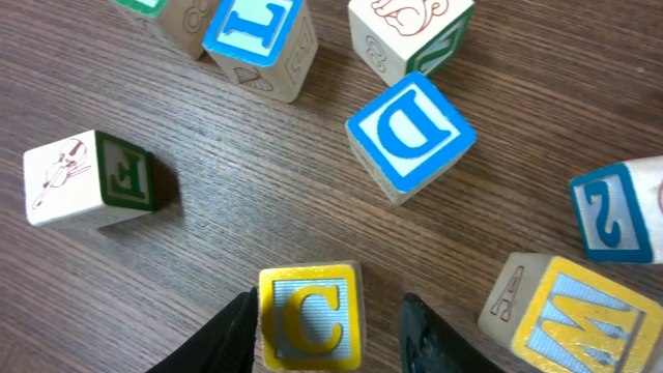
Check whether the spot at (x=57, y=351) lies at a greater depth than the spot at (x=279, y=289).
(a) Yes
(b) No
(a)

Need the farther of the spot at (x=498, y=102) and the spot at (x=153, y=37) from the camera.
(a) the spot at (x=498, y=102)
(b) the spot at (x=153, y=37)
(b)

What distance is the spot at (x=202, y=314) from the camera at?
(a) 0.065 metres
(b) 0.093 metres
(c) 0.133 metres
(c)

